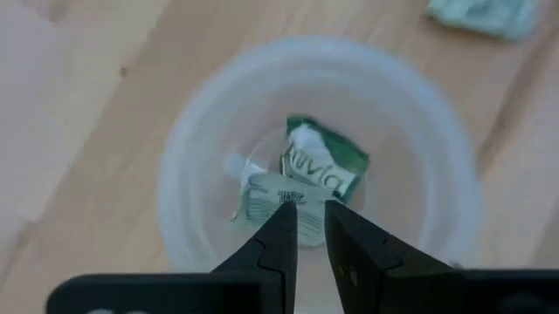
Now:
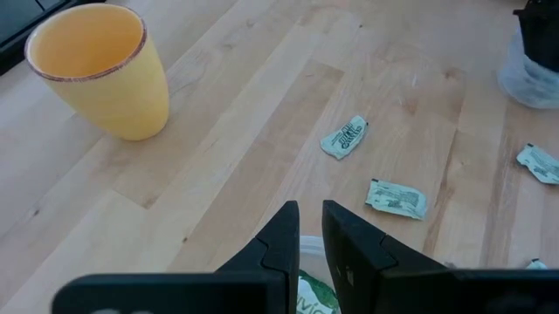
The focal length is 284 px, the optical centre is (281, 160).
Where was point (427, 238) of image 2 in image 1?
[520, 72]
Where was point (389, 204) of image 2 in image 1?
[468, 11]
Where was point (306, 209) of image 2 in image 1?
[320, 22]
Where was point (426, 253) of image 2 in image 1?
[514, 96]
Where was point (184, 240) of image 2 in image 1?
[122, 71]
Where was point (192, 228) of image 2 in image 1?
[132, 53]
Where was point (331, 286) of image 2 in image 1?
[354, 142]
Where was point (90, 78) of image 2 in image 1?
out of view
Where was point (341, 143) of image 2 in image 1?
out of view
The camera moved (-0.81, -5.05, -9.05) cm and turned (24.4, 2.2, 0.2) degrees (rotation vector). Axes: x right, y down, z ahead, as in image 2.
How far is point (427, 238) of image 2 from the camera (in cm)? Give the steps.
Same point in image 1: (520, 72)
Lens distortion: small
Without the rotation = (520, 72) rotated by (-24.4, -2.2, -0.2) degrees = (494, 196)
Shift in x = 494 − 427 = 67 px
Pixels from centre = 494 − 281 = 213 px
Depth = (focal length × move right − pixels from centre × move ahead) / shift = (284 × (-0.81) − 213 × (-9.05)) / 67 = (-230.04 − (-1927.65)) / 67 = 1697.61 / 67 = 25.3 cm
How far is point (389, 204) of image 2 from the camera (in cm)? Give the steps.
Same point in image 1: (468, 11)
Lens distortion: small
Without the rotation = (468, 11) rotated by (-24.4, -2.2, -0.2) degrees = (433, 145)
Shift in y = 145 − 204 = -59 px
Pixels from centre = 145 − 160 = -15 px
Depth = (focal length × move down − pixels from centre × move ahead) / shift = (284 × (-5.05) − (-15) × (-9.05)) / (-59) = (-1434.2 − 135.75) / (-59) = -1569.95 / (-59) = 26.6 cm
